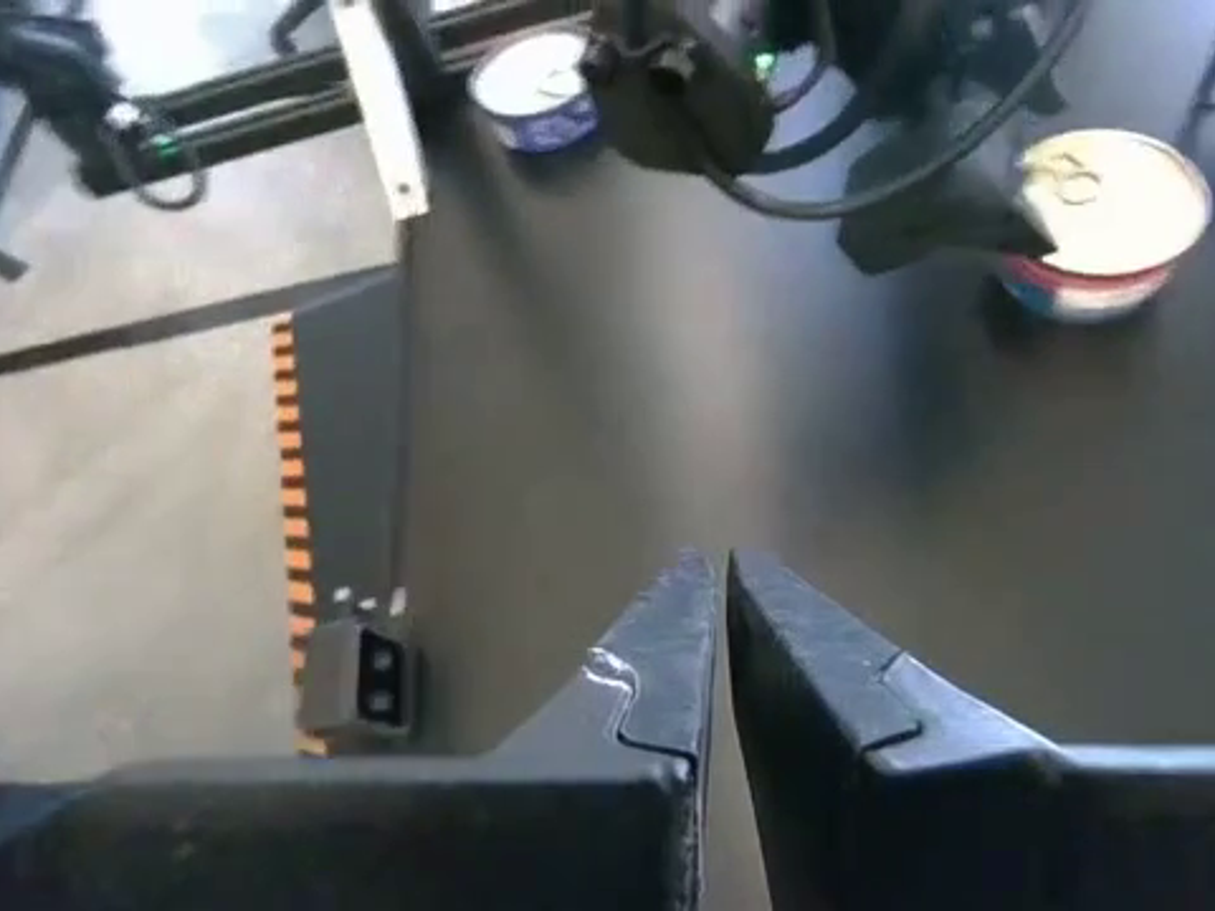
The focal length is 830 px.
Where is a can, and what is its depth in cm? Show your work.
Position in the image: (1117, 191)
Edge pixels: (1092, 320), (1125, 133)
Size in the image = sqrt((1125 - 1092)^2 + (320 - 133)^2) = 190 px
Real size ≈ 9.1 cm
Depth = focal length * real size / size in the image = 830 * 9.1 / 190 = 39.8 cm
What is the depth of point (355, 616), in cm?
35.8
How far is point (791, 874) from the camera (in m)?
0.077
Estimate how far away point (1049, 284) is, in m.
0.381
